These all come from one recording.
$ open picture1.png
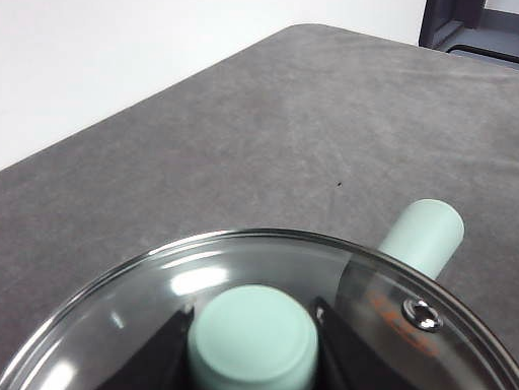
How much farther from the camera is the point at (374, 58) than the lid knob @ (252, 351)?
approximately 0.571 m
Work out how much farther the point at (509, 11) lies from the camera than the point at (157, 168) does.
approximately 2.386 m
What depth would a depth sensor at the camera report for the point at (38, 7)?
approximately 0.438 m
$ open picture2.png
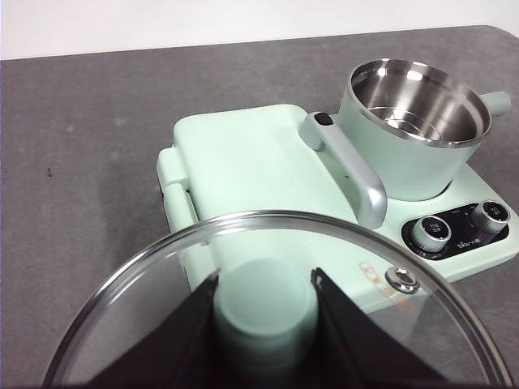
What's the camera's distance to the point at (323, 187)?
approximately 0.370 m
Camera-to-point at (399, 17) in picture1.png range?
approximately 1.116 m
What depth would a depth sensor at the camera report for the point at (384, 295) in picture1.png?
approximately 0.175 m
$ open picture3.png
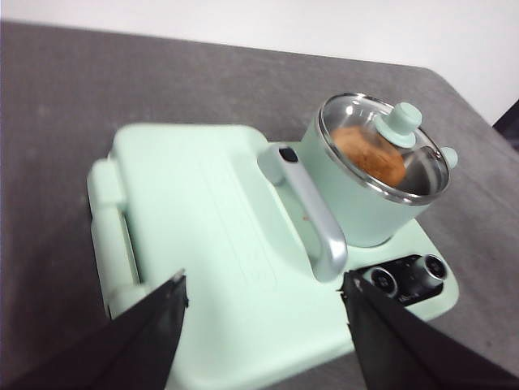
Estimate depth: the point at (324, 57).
approximately 0.812 m
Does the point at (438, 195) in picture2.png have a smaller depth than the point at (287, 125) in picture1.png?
yes
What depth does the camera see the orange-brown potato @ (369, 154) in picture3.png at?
approximately 0.396 m
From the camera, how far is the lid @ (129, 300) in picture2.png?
approximately 0.159 m
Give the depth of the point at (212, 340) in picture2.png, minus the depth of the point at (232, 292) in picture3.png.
-0.190 m
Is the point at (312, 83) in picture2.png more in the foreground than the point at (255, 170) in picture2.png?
no
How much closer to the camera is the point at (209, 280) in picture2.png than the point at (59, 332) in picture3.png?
0.189 m
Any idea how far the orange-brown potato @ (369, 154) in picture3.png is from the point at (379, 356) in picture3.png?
approximately 0.327 m
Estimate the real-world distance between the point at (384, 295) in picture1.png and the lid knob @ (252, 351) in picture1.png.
approximately 0.088 m
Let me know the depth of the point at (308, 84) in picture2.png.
approximately 0.652 m
